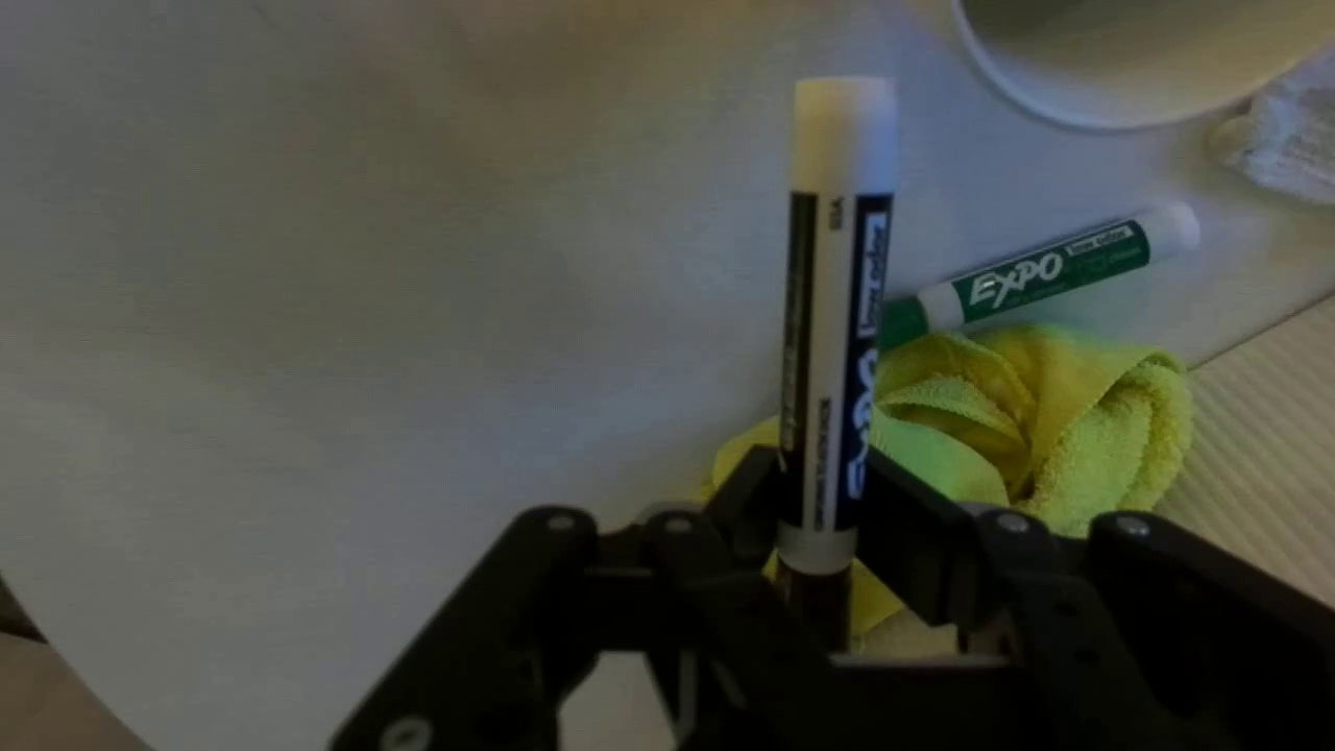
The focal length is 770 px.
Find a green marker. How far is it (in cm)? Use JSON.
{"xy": [1147, 238], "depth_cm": 26.2}
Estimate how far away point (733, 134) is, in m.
0.233
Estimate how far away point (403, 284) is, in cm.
25.5
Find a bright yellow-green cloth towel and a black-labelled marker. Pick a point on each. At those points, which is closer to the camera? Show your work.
Bright yellow-green cloth towel: at (1036, 413), depth ~ 27.1 cm
Black-labelled marker: at (846, 144), depth ~ 11.8 cm
Compare the depths: 11.8 < 27.1
Closer: black-labelled marker
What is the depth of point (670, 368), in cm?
29.1
